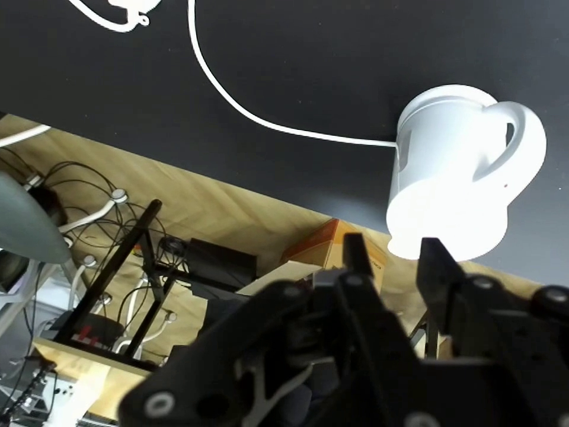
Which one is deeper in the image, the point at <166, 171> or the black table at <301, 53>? the point at <166, 171>
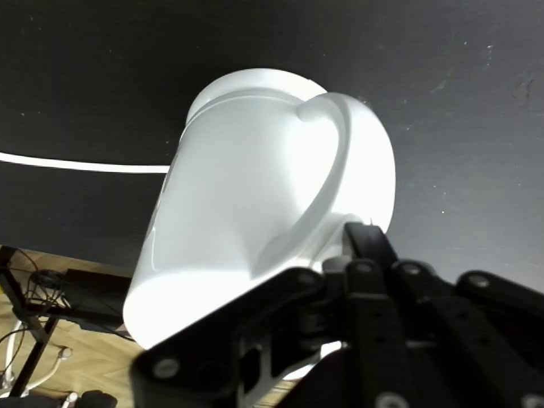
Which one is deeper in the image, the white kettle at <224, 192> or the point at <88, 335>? the point at <88, 335>
